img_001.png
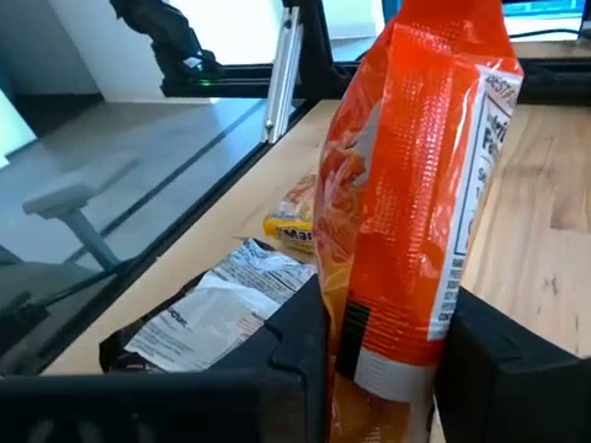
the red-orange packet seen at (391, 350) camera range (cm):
7.5
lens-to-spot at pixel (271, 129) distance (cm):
44.9
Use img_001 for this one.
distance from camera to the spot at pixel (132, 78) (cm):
334.8
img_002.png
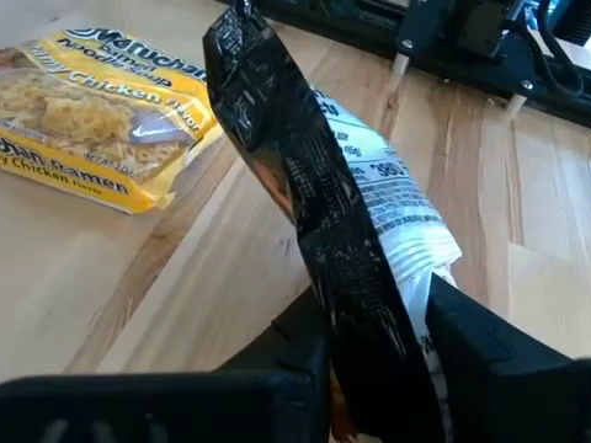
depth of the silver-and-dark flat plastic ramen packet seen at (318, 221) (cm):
8.5
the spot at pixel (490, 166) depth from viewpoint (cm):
28.4
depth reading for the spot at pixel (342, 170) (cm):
8.1
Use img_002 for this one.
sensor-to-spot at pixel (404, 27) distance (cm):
34.6
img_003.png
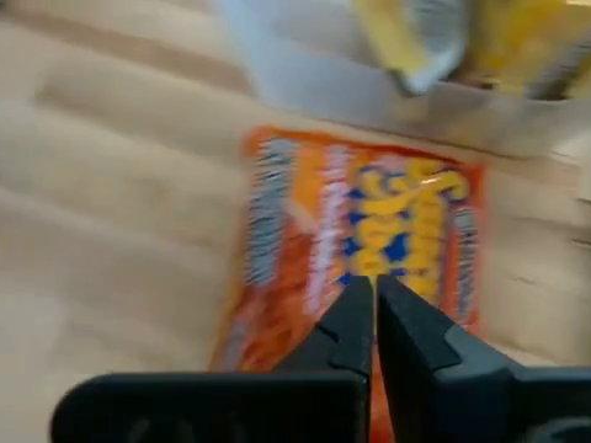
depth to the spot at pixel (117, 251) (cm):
21.6
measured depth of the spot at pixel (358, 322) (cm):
7.4
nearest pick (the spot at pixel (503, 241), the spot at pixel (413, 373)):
spot at pixel (413, 373)
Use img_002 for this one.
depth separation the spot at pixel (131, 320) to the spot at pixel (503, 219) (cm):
6.8
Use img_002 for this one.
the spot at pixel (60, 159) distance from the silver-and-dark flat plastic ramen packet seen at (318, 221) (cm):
16.7
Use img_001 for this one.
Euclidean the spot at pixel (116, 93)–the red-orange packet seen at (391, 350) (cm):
392.5
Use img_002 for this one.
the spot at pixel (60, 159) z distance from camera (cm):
20.1
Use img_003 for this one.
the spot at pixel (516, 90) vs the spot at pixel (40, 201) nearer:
spot at pixel (516, 90)
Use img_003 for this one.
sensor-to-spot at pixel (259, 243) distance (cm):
17.4
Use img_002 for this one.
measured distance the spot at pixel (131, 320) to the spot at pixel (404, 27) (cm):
31.9
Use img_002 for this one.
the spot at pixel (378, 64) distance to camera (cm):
35.3
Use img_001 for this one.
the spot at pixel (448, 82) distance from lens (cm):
6.7
